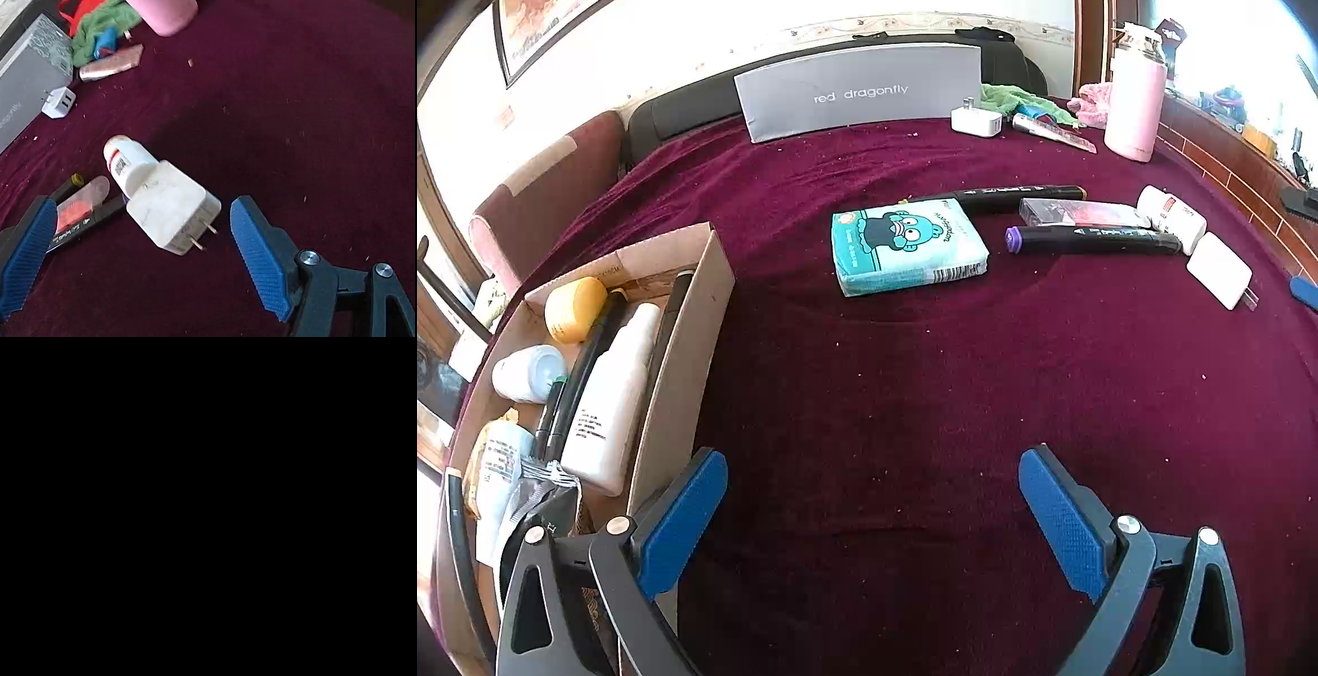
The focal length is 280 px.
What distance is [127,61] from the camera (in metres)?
0.319

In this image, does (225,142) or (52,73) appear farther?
(52,73)

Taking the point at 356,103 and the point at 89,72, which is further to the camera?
the point at 89,72

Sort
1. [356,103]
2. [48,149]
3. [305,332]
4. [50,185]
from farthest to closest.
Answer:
[48,149] > [50,185] > [356,103] > [305,332]

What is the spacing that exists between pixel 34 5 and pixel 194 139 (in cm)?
139.5

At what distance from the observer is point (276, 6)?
224mm

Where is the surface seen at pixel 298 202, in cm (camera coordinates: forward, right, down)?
(15.5, 5.2, 2.0)

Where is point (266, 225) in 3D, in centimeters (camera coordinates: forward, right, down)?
(9.9, 2.2, 2.0)

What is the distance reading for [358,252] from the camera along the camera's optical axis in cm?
12.6

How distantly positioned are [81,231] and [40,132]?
24.2 centimetres

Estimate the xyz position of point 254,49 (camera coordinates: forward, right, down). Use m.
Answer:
(0.222, 0.043, -0.097)

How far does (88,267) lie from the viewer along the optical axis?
205mm

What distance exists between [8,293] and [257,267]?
0.079m

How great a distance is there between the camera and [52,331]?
0.616 feet

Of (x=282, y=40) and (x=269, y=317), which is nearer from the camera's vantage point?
(x=269, y=317)

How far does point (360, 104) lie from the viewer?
15.5 centimetres

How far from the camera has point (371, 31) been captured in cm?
16.2

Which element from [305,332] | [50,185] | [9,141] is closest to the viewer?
[305,332]

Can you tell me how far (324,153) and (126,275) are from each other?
15.3 cm

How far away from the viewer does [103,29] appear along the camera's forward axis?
0.383m

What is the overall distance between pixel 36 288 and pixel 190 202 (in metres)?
0.187

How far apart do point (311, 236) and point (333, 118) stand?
0.072 m

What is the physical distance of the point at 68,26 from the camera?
1.067 metres
